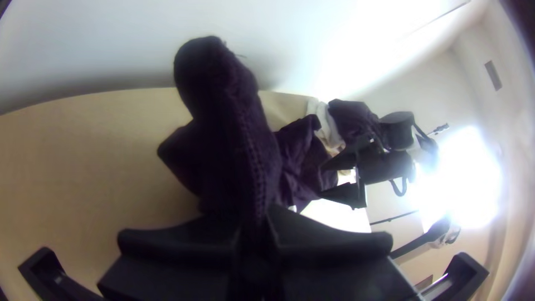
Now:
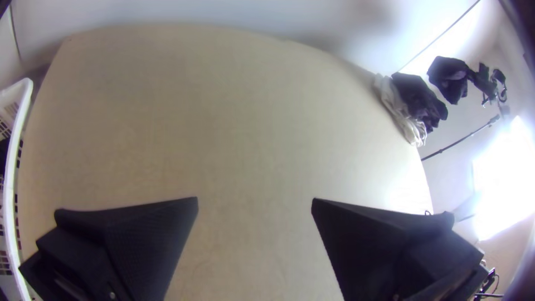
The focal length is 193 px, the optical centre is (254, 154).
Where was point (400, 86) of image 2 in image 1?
[337, 117]
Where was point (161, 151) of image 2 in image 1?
out of view
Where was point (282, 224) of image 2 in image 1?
out of view
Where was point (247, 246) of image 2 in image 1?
out of view
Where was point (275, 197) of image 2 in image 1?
out of view
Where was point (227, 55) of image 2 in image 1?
[106, 157]
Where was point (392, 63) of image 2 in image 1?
[329, 74]
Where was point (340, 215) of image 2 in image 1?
on the gripper
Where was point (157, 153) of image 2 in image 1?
out of view
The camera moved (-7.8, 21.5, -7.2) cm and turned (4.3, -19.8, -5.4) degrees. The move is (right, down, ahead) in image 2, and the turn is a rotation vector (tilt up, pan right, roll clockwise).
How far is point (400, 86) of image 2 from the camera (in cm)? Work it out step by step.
Same point in image 1: (337, 117)
Lens distortion: too large to triangulate
Depth by eye ≈ 53.8 cm
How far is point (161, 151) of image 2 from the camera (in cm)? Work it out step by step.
Same point in image 1: out of view, so can't triangulate
Depth by eye ≈ 24.4 cm
